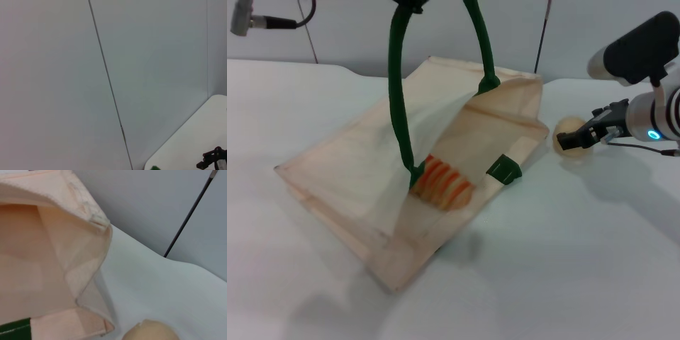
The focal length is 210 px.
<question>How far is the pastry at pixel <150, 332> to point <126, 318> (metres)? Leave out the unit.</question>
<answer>0.055</answer>
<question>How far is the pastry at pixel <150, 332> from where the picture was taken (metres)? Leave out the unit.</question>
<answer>0.174</answer>
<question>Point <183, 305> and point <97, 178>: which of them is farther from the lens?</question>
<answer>point <97, 178></answer>
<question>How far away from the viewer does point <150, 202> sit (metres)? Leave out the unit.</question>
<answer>0.290</answer>
